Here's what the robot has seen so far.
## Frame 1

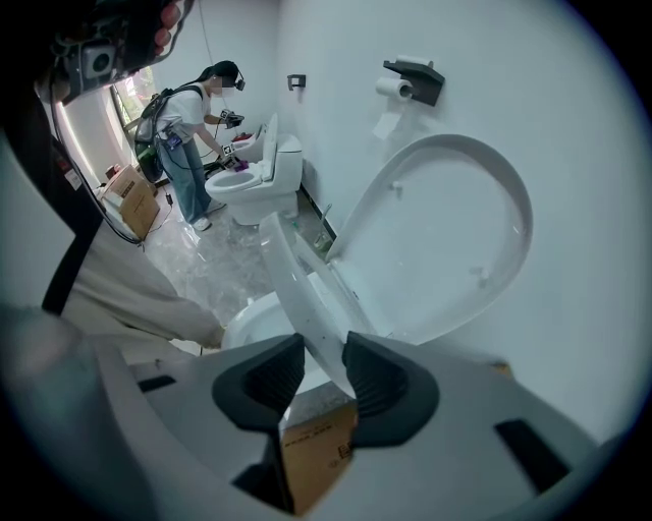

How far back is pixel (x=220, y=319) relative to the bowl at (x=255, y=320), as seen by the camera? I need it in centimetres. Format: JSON {"result_cm": 33.1}
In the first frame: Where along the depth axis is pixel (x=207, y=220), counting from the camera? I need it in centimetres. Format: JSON {"result_cm": 121.0}
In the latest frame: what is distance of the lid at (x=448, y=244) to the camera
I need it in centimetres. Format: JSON {"result_cm": 25.6}
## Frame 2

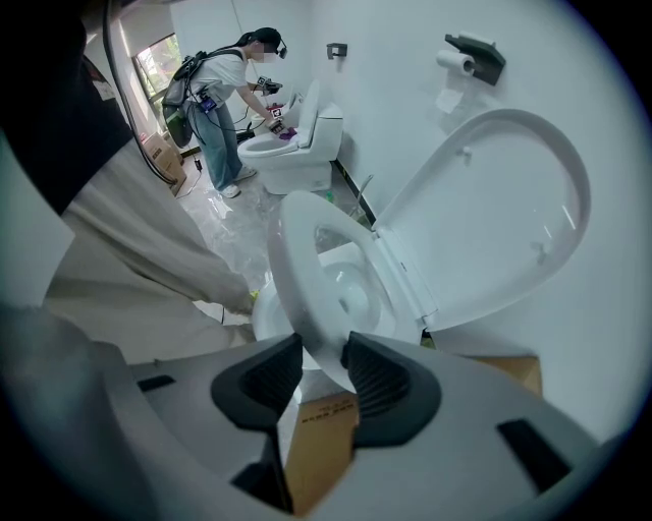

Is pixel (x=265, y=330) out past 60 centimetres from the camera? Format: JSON {"result": false}
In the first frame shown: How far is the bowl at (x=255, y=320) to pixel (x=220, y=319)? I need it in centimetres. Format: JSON {"result_cm": 55.8}
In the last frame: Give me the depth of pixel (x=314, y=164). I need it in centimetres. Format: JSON {"result_cm": 105.3}
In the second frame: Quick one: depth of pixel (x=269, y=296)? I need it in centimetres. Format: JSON {"result_cm": 46.6}
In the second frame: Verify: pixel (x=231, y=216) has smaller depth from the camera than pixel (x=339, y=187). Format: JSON {"result": true}
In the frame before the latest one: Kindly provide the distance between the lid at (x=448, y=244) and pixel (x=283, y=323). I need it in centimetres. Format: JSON {"result_cm": 60.1}
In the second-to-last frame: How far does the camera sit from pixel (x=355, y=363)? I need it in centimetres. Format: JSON {"result_cm": 8.7}
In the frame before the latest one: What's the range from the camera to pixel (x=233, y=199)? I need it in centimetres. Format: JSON {"result_cm": 99.3}
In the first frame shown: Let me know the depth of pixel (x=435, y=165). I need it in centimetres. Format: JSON {"result_cm": 23.1}
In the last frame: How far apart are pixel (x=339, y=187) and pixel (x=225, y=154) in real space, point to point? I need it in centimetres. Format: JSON {"result_cm": 105.2}
